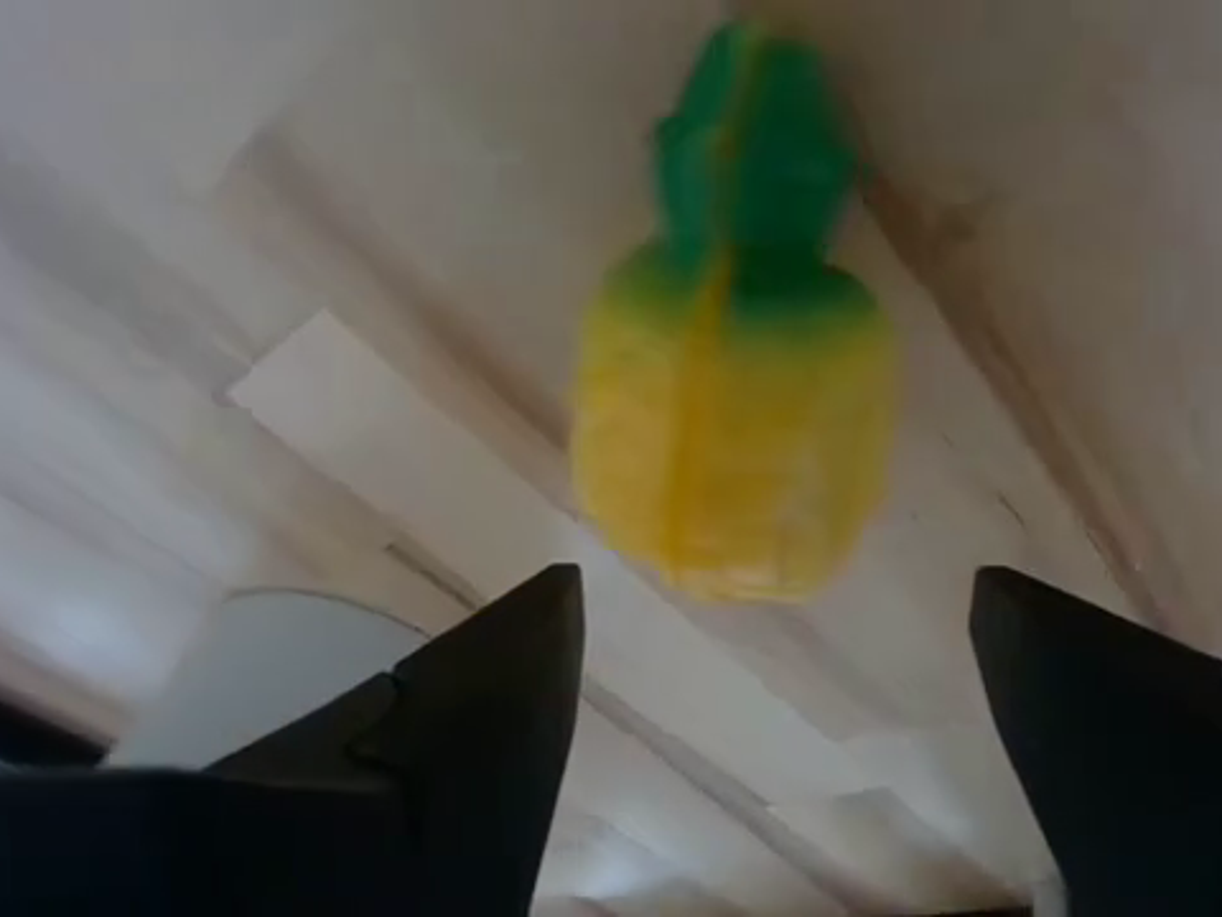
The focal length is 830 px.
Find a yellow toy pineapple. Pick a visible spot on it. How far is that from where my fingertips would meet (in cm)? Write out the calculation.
Where the fingertips would meet: pixel (782, 610), depth: about 11.0 cm
Yellow toy pineapple: pixel (734, 436), depth: about 10.9 cm
Forward = object depth - fingertip depth = 10.9 - 11.0 = -0.1 cm
Right of the fingertips: about -0.6 cm
Down from the fingertips: about -2.3 cm
Total distance = sqrt(forward^2 + right^2 + down^2) = sqrt((-0.1)^2 + (-0.6)^2 + (-2.3)^2) = 2.4 cm
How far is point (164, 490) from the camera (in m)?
0.208
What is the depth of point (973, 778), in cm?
24.3
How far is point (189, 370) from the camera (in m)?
0.176
